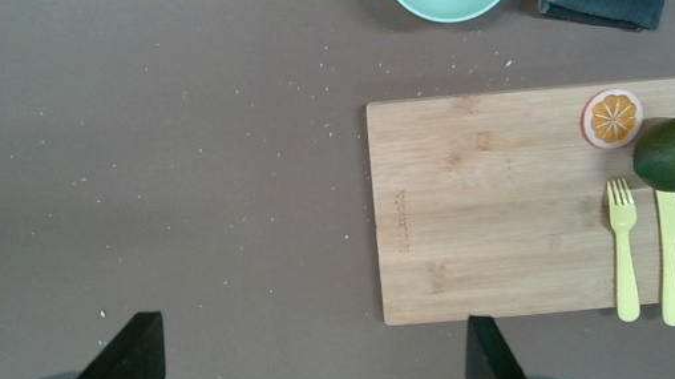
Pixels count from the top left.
range to the cutting board at (x=488, y=181) from gripper tips - 0.370 m.
